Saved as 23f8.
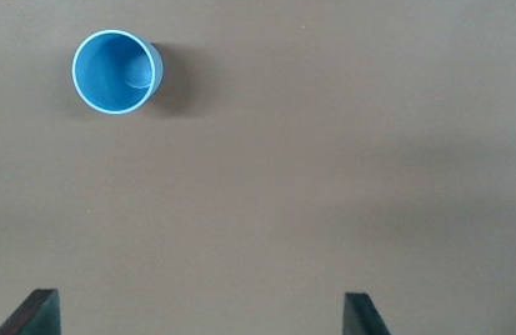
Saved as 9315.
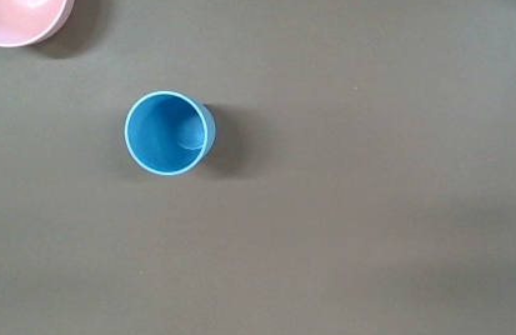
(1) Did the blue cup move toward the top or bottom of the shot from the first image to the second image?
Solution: Bottom
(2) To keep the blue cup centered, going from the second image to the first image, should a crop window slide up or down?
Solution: Up
